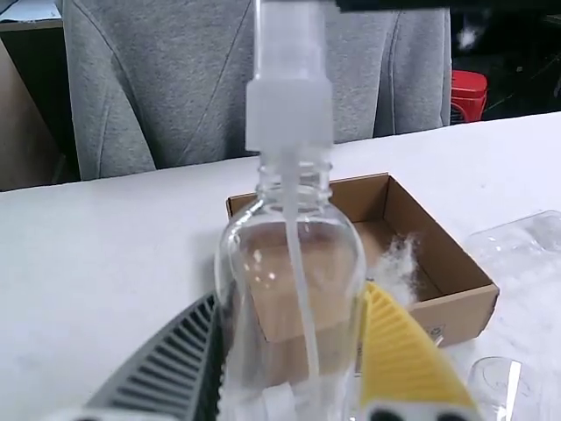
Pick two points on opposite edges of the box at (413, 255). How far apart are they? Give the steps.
Physical span ≈ 16.9 cm
Edges: (346, 180), (481, 331)
Span in the image = sqrt((481 - 346)^2 + (331 - 180)^2) = 203 px
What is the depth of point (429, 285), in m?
0.332
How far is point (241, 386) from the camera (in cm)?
11.1
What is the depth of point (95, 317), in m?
0.325
